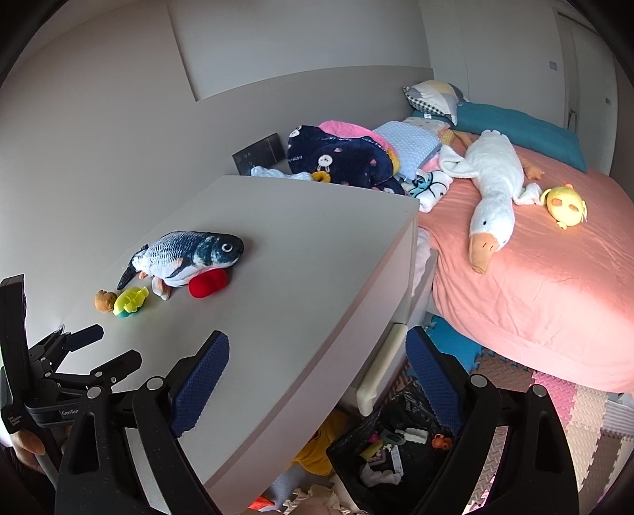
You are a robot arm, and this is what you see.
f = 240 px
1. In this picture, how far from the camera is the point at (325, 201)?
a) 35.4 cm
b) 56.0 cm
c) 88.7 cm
a)
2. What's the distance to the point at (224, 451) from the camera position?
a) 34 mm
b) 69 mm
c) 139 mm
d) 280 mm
c)
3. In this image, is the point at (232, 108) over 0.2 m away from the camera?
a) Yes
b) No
a)
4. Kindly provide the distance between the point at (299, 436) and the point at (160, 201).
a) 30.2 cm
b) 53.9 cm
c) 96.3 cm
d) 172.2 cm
b)
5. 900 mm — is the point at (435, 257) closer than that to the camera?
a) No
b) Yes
b)
